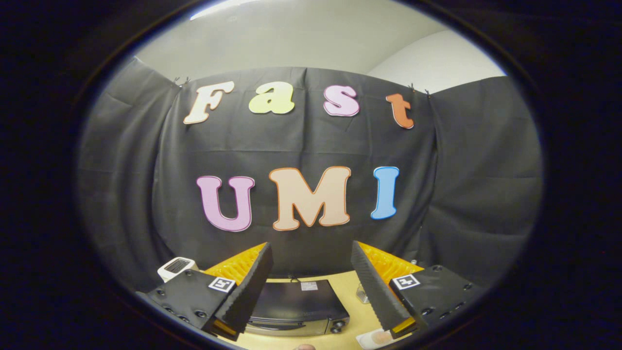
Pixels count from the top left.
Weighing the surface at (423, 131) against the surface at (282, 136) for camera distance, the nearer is the surface at (282, 136).
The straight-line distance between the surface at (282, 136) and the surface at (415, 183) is 29.7 in.
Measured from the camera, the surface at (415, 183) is 30.3 in away.
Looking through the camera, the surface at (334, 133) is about 27.6 in away.
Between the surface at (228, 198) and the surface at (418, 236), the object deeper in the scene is the surface at (418, 236).
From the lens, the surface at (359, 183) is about 28.2 in away.
